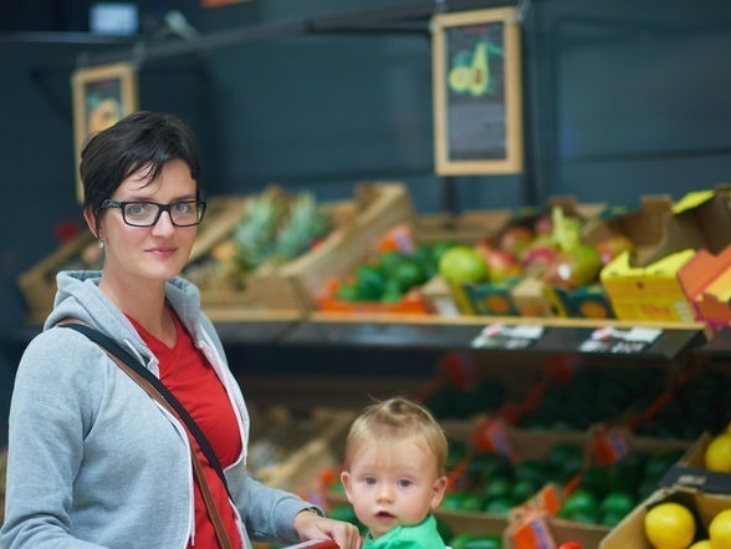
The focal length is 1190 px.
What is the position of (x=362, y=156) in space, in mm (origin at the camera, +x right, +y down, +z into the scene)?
(-15, -568, 5699)

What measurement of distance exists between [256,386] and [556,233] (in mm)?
2303

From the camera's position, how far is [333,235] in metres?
4.93

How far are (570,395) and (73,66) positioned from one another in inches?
119

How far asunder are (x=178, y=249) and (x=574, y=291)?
68.2 inches

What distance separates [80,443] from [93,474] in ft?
0.25

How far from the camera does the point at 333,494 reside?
4.44 meters

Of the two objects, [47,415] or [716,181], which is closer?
[47,415]

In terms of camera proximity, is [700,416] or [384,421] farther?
[700,416]

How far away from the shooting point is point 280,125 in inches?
237

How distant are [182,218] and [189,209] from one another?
3 cm

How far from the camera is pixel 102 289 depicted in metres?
2.36

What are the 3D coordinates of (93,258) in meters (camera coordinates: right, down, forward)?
(-1.27, -0.08, 5.54)

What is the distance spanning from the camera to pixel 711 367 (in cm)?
437

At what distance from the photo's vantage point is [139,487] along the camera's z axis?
85.8 inches

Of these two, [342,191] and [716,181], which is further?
[342,191]

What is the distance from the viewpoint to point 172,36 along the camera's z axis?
20.1 ft

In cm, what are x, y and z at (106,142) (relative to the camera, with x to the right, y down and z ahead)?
(-49, -25, 225)

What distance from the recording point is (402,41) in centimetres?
550

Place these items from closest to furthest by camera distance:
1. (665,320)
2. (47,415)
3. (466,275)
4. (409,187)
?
(47,415)
(665,320)
(466,275)
(409,187)

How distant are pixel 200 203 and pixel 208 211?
3516mm

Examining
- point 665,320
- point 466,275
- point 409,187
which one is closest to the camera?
point 665,320

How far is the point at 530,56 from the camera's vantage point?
5.03 meters
